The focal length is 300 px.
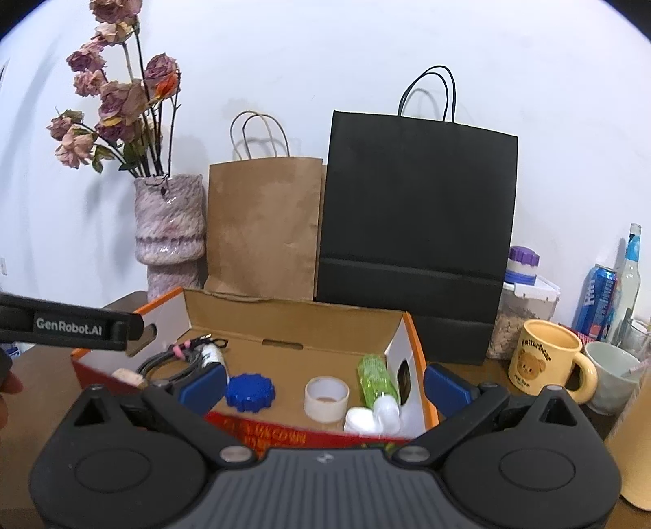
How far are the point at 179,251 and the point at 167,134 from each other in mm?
275

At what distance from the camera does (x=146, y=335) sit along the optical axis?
0.335 metres

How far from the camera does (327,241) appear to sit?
0.394 metres

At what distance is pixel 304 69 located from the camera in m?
0.418

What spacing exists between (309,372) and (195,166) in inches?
17.29

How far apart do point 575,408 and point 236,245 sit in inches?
18.79

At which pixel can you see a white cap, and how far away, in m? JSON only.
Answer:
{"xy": [360, 419], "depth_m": 0.256}

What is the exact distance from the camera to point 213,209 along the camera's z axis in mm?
483

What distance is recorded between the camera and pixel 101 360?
25.2 centimetres

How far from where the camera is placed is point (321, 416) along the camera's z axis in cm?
27.9

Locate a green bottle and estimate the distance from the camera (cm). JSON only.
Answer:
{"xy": [376, 381], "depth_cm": 29.6}

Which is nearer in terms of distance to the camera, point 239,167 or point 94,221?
point 239,167

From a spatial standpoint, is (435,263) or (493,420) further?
(435,263)

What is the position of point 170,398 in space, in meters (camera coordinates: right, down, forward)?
(-0.046, 0.031, 0.076)

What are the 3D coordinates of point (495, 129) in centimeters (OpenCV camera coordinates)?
(28.2, -27.6, 39.5)

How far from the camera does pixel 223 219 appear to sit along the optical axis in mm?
476

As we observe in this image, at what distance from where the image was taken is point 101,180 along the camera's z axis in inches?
22.06

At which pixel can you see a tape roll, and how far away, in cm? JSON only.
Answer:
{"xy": [326, 398], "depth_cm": 30.3}

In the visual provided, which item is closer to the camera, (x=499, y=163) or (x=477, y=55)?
(x=499, y=163)

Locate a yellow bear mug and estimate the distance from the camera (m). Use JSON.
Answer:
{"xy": [545, 358], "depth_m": 0.300}

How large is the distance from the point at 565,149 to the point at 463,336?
1.316ft

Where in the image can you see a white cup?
[614, 370]
